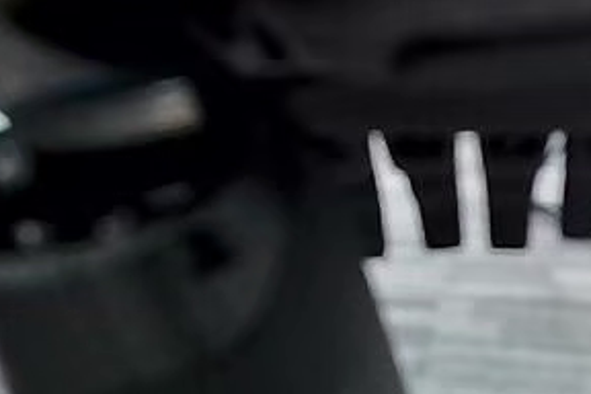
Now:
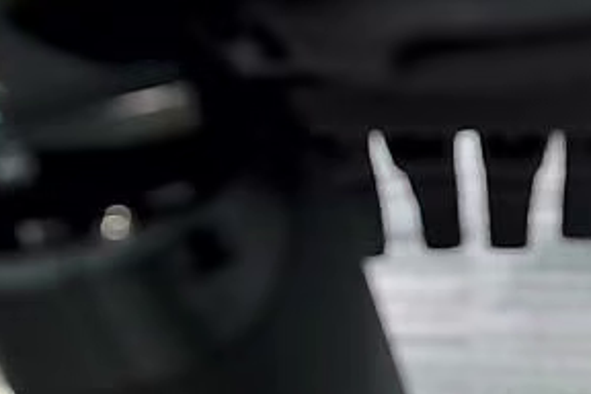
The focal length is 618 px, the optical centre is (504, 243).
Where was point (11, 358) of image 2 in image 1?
on the gripper
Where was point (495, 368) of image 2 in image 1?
out of view
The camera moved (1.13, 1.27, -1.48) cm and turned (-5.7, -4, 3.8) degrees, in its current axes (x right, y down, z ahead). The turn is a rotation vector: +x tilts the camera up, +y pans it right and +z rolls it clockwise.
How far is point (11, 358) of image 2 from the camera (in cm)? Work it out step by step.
Match in image 1: it moves with the camera, so can't triangulate
Depth by eye ~ 5.0 cm
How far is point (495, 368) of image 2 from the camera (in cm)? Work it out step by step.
Match in image 1: out of view, so can't triangulate
Depth by eye ~ 63.2 cm
